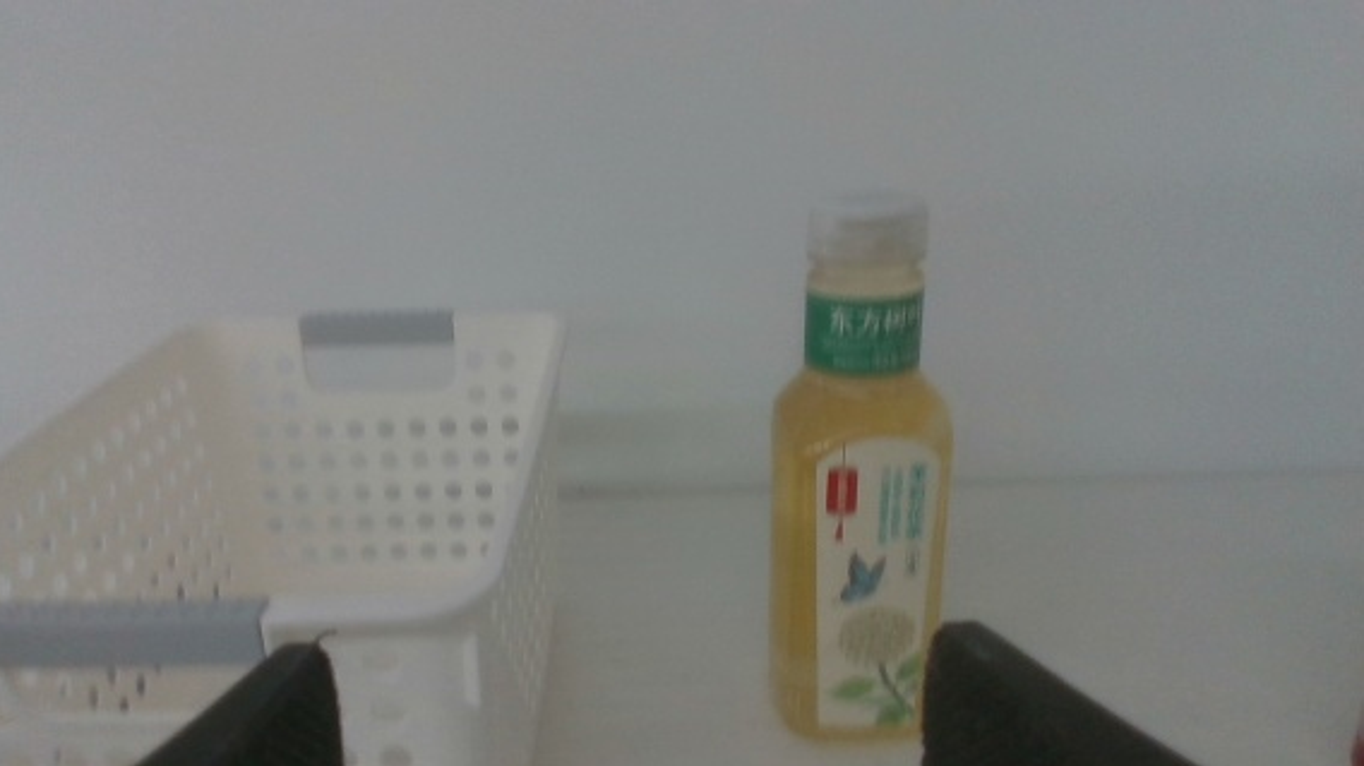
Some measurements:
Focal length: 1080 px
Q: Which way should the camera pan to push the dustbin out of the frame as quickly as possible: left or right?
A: Right
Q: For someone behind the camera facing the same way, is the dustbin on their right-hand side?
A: No
